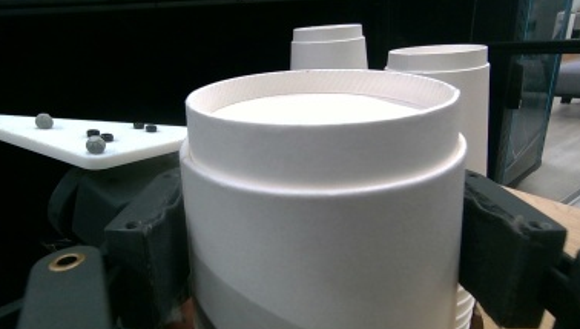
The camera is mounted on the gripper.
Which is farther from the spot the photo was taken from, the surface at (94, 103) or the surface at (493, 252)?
The surface at (94, 103)
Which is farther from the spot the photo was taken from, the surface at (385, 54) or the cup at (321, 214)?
The surface at (385, 54)
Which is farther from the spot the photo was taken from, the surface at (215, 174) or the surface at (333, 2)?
The surface at (333, 2)
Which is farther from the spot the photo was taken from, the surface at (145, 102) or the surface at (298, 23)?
The surface at (298, 23)
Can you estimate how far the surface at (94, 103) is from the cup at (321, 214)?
109.9 cm
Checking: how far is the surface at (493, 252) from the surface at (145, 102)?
111.8 cm
